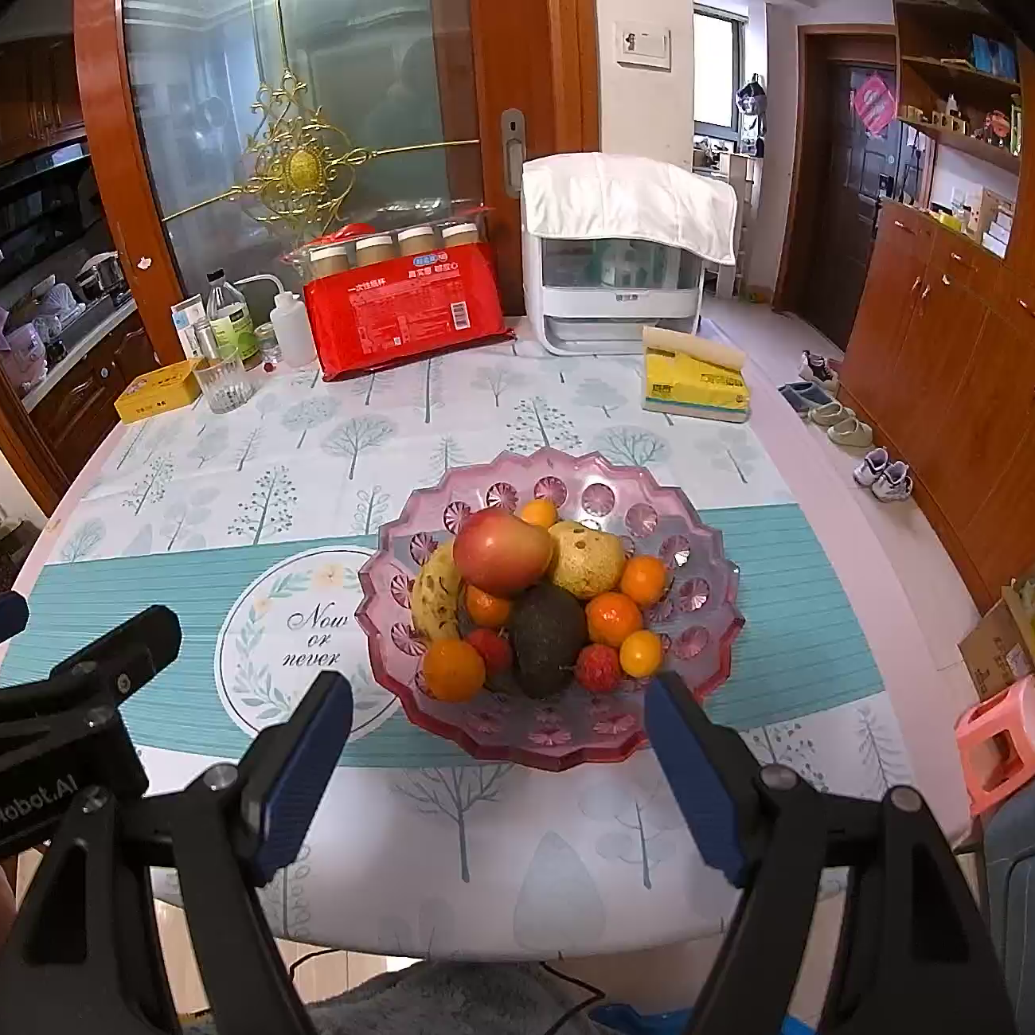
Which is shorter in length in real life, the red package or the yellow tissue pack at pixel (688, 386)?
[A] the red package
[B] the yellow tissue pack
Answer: [B] the yellow tissue pack
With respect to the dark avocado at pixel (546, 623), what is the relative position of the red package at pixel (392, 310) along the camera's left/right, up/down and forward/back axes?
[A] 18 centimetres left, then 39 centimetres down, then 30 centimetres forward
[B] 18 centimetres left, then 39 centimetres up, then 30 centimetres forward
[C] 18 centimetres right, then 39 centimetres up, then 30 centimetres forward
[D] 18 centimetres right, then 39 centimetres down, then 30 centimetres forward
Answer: [B] 18 centimetres left, then 39 centimetres up, then 30 centimetres forward
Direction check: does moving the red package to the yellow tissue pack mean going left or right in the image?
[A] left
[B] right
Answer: [B] right
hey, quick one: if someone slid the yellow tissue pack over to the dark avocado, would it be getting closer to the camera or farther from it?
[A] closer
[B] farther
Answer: [A] closer
